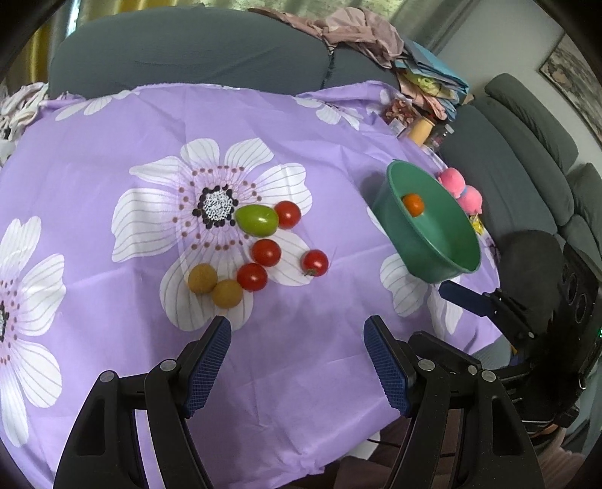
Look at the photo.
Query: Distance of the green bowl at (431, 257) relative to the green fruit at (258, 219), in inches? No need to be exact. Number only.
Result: 8
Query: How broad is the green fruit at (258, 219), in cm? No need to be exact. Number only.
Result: 3
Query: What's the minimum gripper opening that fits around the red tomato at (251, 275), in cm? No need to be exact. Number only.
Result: 3
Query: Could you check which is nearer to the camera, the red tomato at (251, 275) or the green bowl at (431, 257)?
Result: red tomato
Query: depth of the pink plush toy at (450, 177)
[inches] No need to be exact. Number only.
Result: 22
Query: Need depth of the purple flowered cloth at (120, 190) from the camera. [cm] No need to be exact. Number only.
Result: 18
